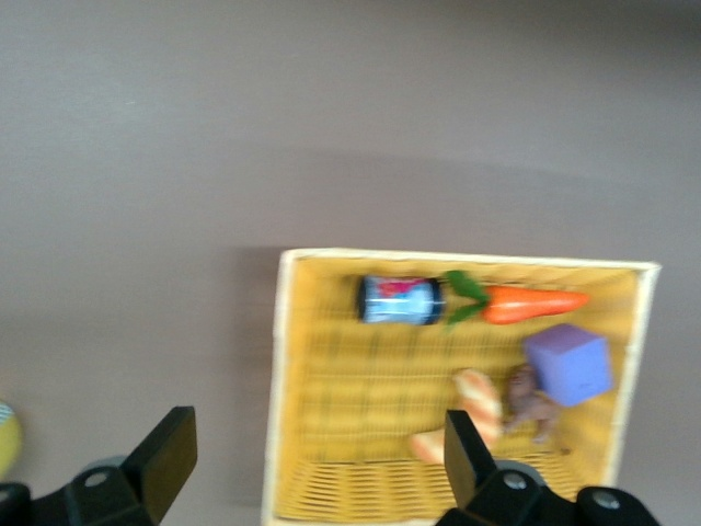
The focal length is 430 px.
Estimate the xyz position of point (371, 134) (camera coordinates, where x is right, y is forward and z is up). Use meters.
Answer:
(0.019, 0.426, 0.131)

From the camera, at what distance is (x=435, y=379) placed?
47.8 centimetres

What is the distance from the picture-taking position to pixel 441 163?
17.54 inches

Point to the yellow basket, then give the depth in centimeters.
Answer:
(460, 258), 39.0 centimeters

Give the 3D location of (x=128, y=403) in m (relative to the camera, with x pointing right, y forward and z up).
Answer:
(-0.223, 0.418, -0.138)

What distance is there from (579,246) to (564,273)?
0.08m

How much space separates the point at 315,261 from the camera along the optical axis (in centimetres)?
37.7

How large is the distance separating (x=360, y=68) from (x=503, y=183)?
0.638 ft

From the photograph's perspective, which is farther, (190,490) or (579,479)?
(579,479)

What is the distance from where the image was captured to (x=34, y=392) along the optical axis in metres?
0.40

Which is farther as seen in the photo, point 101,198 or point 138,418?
point 138,418

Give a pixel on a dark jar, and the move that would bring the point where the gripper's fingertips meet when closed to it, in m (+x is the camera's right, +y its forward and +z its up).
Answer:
(400, 300), offset (0.055, 0.236, 0.026)

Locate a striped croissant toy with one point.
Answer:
[471, 404]

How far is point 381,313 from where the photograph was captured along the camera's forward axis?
1.306 ft

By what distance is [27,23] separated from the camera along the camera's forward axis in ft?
1.16

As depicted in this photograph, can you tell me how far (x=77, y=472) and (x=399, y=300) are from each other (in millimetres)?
363

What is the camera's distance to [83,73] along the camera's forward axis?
14.47 inches

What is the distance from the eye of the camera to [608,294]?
480 millimetres

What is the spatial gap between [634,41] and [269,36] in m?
0.40

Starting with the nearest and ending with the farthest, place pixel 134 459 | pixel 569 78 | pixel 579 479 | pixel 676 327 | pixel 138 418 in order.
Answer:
pixel 134 459
pixel 138 418
pixel 569 78
pixel 579 479
pixel 676 327
